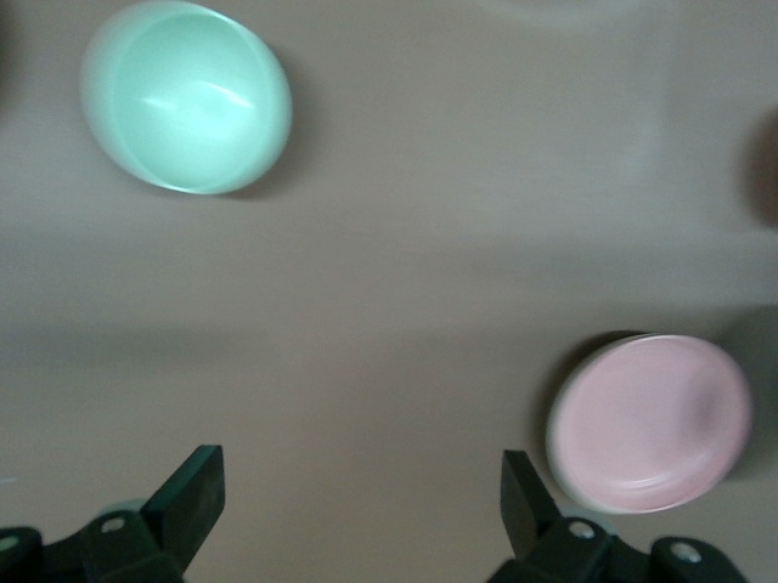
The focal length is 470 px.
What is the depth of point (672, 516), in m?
0.534
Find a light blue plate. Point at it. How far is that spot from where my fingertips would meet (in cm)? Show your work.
Where the fingertips would meet: pixel (363, 474), depth ≈ 16.4 cm
Light blue plate: pixel (187, 102), depth ≈ 38.9 cm
Forward = object depth - fingertip depth = 38.9 - 16.4 = 22.5 cm
Right of the fingertips ≈ -16.0 cm
Down from the fingertips ≈ -22.4 cm
Total distance = √(forward² + right² + down²) = √(22.5² + (-16.0)² + (-22.4)²) = 35.6 cm
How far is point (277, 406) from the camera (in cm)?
45.3
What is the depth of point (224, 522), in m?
0.465
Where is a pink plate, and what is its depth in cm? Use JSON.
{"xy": [649, 425], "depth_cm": 49.5}
